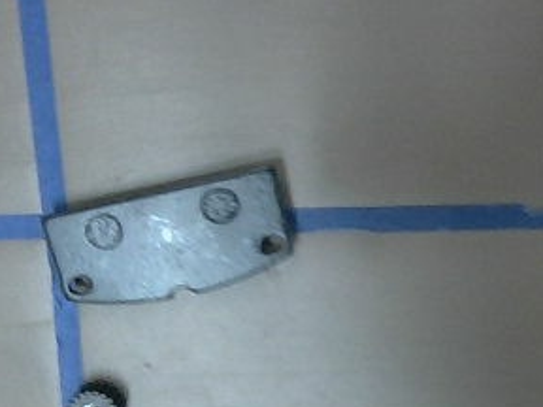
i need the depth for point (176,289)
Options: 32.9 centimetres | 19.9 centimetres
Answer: 32.9 centimetres
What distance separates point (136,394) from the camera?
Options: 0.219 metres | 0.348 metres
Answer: 0.348 metres
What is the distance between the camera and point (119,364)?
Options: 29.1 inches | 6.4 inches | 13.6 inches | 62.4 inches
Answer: 13.6 inches
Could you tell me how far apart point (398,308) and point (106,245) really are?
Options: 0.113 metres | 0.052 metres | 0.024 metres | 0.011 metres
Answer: 0.113 metres
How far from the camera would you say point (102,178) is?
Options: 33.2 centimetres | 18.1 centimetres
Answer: 33.2 centimetres
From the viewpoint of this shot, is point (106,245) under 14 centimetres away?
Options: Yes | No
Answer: No
